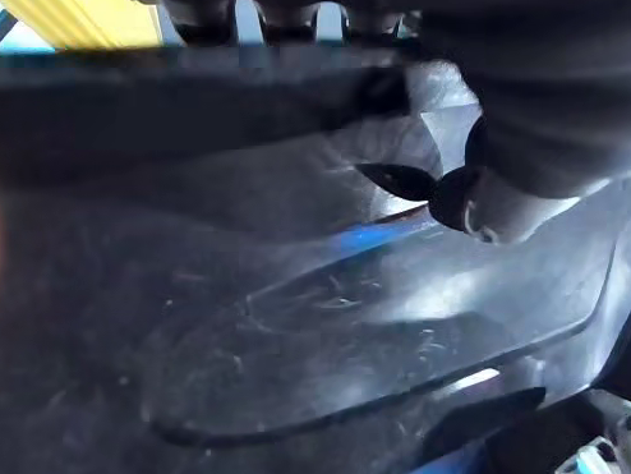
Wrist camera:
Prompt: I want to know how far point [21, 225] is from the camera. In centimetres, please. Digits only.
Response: 10.0

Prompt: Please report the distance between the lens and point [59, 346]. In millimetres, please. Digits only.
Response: 116

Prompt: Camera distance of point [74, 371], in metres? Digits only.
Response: 0.121

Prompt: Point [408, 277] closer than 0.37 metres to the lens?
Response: Yes.

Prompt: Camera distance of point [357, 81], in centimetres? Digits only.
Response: 10.0

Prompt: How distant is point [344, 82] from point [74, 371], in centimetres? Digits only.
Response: 11.3

